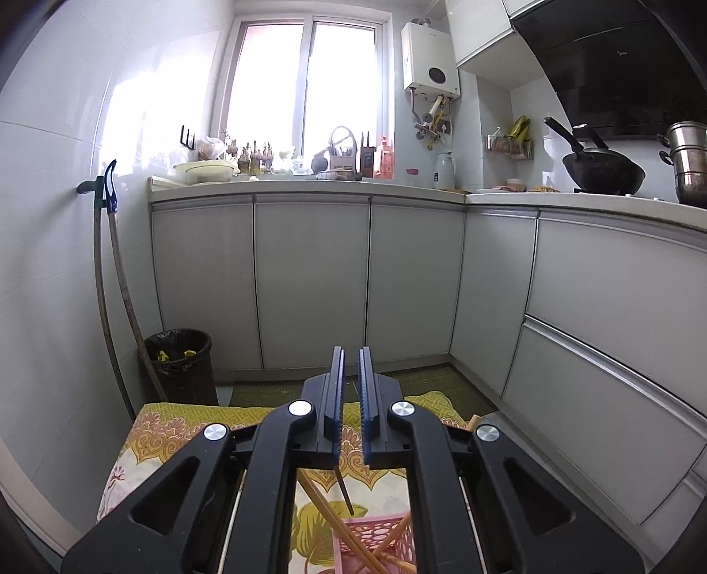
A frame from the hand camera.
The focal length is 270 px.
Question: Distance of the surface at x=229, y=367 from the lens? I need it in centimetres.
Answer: 95.5

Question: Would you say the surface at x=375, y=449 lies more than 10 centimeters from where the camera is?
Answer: No.

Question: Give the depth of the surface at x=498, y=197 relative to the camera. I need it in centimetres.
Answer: 78.3

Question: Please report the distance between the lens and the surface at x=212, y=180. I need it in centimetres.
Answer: 96.4

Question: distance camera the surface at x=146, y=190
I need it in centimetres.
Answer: 69.3

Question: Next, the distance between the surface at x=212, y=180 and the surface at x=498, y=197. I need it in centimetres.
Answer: 110.0

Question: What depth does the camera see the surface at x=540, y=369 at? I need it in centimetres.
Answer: 64.9

